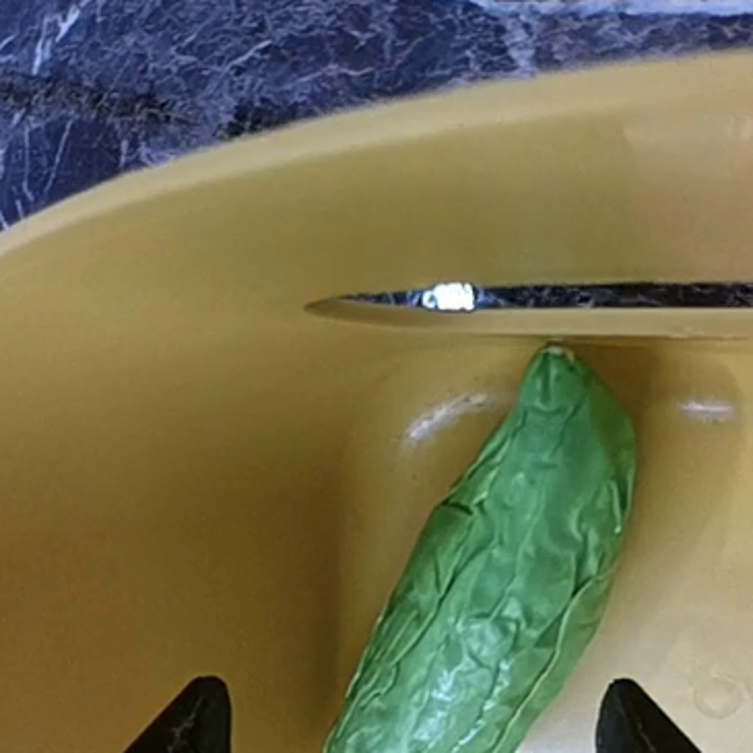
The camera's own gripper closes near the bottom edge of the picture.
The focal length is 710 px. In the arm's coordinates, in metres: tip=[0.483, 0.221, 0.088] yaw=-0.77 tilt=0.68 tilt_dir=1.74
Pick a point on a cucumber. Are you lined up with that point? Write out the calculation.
Cucumber: pixel (487, 619)
Spot straight below the gripper: (500, 647)
Offset right in the image ≈ -0.002 m
Offset up in the image ≈ 0.005 m
Image right, in the arm's axes = (cos(yaw), sin(yaw)) = (cos(-0.77), sin(-0.77)) = (0.718, -0.696)
Image up, in the arm's axes = (-sin(yaw), cos(yaw)) = (0.696, 0.718)
Move = offset right · image right + offset up · image up = -0.002 · (0.718, -0.696) + 0.005 · (0.696, 0.718) = (0.002, 0.005) m
Goal = tip + move = (0.483, 0.221) + (0.002, 0.005) = (0.485, 0.226) m
Distance to move = √(0.002² + 0.005²) = 0.005 m
Lined up (within 0.02 m)? 0.005 < 0.02, so yes
